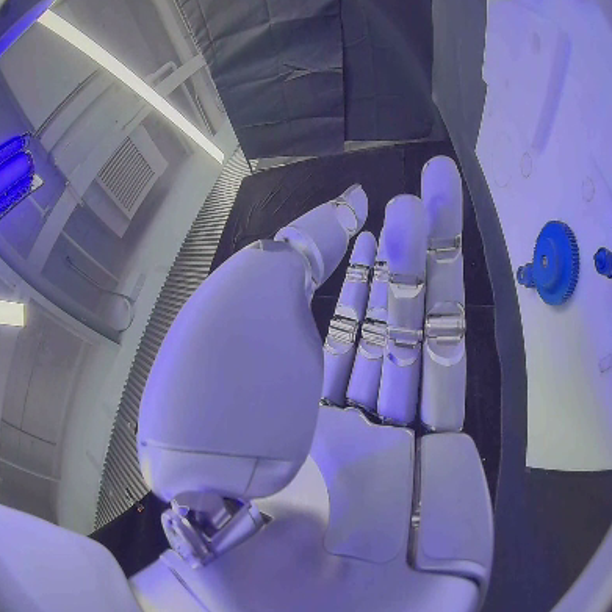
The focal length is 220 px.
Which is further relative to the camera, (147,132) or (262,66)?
(147,132)

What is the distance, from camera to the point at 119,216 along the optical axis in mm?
1298

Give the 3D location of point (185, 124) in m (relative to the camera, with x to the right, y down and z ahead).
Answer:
(-0.952, -1.124, 1.261)

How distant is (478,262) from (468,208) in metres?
0.23

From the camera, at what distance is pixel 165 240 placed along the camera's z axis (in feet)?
4.71

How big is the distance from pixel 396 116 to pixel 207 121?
8.302 feet

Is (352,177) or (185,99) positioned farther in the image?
(185,99)

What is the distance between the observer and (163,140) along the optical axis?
5.102 ft

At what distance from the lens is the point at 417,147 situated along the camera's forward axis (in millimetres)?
931

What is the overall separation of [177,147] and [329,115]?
1727mm

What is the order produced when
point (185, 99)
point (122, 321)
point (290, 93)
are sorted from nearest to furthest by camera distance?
point (290, 93) < point (122, 321) < point (185, 99)

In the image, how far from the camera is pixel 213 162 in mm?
1770

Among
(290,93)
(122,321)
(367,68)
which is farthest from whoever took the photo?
(122,321)

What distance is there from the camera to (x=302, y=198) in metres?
1.06

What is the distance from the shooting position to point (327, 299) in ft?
2.61

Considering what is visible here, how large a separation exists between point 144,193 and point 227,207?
93.4 cm

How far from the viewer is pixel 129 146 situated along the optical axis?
120.8 cm

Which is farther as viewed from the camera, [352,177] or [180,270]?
[180,270]

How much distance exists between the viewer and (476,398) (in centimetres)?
53.6

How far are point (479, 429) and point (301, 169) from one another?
131.1 cm

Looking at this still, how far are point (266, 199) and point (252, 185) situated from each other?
0.715 feet

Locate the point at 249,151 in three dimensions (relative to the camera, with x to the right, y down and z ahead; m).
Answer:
(-0.385, -0.840, 1.262)

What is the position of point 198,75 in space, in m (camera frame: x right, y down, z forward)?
(-1.391, -2.328, 1.862)
